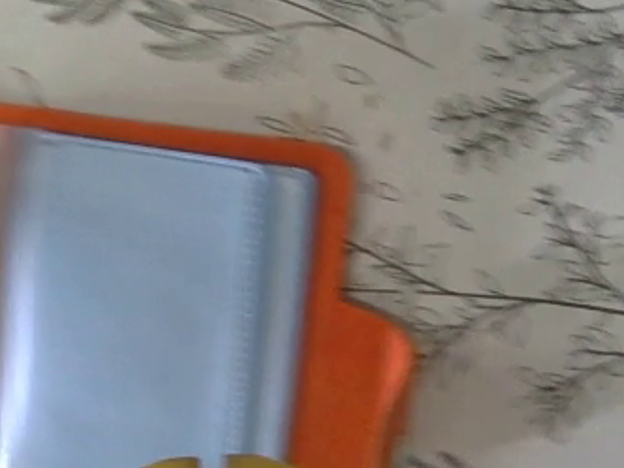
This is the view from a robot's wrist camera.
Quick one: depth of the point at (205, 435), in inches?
6.1 inches
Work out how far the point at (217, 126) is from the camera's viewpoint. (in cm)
15.3 centimeters
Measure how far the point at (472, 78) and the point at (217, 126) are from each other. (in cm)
5.1 centimeters
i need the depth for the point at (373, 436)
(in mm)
152 millimeters
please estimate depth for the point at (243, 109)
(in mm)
151 millimeters
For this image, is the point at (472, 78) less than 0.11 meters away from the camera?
no
